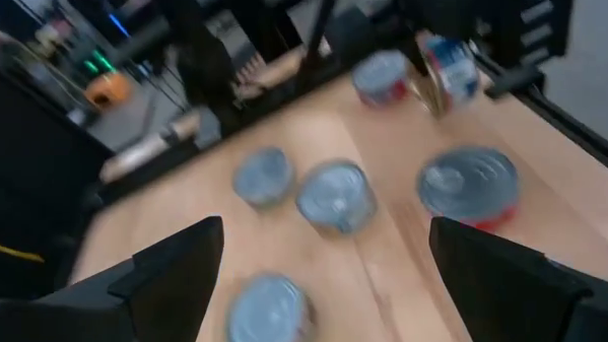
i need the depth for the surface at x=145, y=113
Approximately 3.206 meters.
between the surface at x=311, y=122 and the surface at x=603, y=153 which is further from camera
The surface at x=311, y=122.
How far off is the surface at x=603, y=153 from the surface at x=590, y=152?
Approximately 0.009 meters.
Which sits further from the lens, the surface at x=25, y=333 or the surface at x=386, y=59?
The surface at x=386, y=59.
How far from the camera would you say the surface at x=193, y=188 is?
Approximately 0.567 meters.
